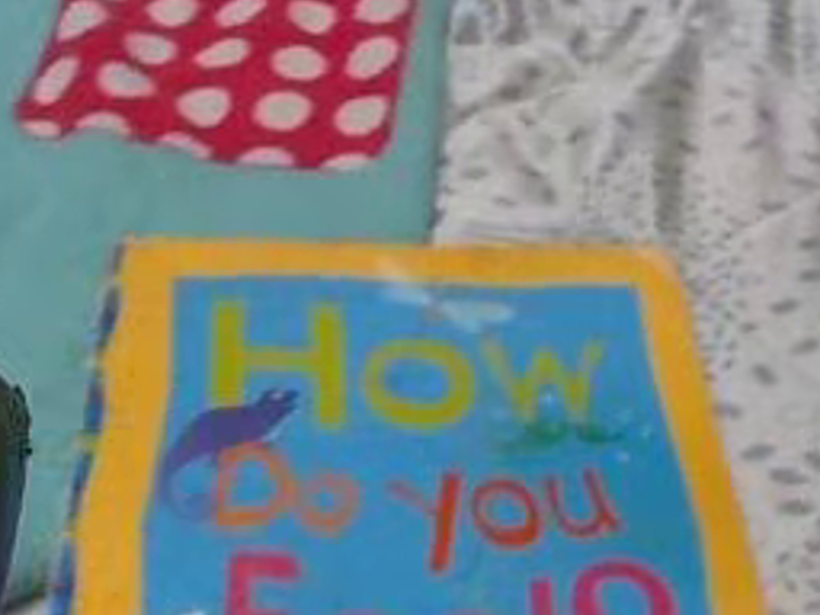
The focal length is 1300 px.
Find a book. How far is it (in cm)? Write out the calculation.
Position in the image: (418, 546)
Edges: (68, 553), (747, 560)
Size in the image = √((747 − 68)² + (560 − 553)²) = 679 px
True size ≈ 16.8 cm
Distance from the camera = focal length × true size / size in the image = 1300 × 16.8 / 679 = 32.2 cm
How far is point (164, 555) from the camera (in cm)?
31.7
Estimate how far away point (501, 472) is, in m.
0.338
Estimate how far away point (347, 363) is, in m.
0.364
